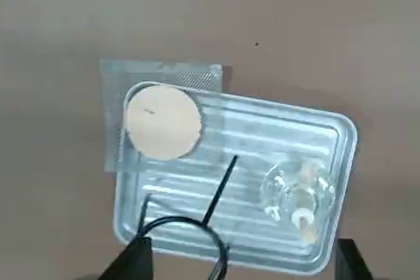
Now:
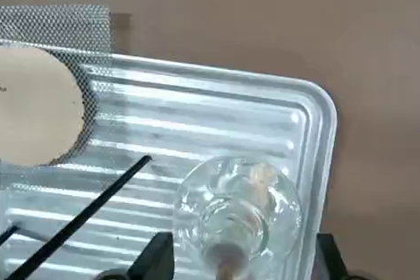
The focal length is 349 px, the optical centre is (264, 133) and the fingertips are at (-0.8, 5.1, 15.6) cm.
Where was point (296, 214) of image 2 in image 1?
[334, 192]
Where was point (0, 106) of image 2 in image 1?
[150, 122]
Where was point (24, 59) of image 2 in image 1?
[167, 95]
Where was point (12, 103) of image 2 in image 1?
[158, 121]
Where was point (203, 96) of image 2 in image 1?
[272, 119]
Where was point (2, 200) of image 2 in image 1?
[140, 180]
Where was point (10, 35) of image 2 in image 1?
[158, 79]
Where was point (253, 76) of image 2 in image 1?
[304, 109]
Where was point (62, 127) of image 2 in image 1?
[186, 136]
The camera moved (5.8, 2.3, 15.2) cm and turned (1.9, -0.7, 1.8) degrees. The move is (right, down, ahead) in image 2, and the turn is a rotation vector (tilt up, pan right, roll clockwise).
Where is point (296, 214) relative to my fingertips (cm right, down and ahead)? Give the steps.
In image 1: (334, 192)
Lens distortion: small
Corrected for the turn = (334, 192) rotated by (-1.9, 0.7, -1.8) degrees = (341, 202)
Disparity in x = 341 - 296 = 45 px
Pixels from centre = 341 - 264 = 77 px
Depth = (focal length * move right - pixels from centre * move ahead) / disparity = (349 * 5.8 - 77 * 15.2) / 45 = (2024.2 - 1170.4) / 45 = 853.8 / 45 = 19.0 cm
Right of the camera = (x - centre x) * depth / focal length = (296 - 264) * 19.0 / 349 = 1.7 cm
Down from the camera = (y - centre y) * depth / focal length = (214 - 133) * 19.0 / 349 = 4.4 cm
Offset = (right, down, depth) - fingertips = (1.7, 4.4, 19.0) - (-0.8, 5.1, 15.6) = (2.5, -0.7, 3.4) cm
Would the fingertips close on that exact spot? no
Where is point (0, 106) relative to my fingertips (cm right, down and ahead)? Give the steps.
In image 1: (150, 122)
Lens distortion: small
Corrected for the turn = (150, 122) rotated by (-1.9, 0.7, -1.8) degrees = (155, 137)
Disparity in x = 155 - 0 = 155 px
Pixels from centre = 155 - 264 = -109 px
Depth = (focal length * move right - pixels from centre * move ahead) / disparity = (349 * 5.8 - (-109) * 15.2) / 155 = (2024.2 - (-1656.8)) / 155 = 3681 / 155 = 23.7 cm
Right of the camera ~ -18.2 cm
Down from the camera ~ -1.9 cm
Offset = (right, down, depth) - fingertips = (-18.2, -1.9, 23.7) - (-0.8, 5.1, 15.6) = (-17.4, -7.0, 8.1) cm
Would the fingertips close on that exact spot? no
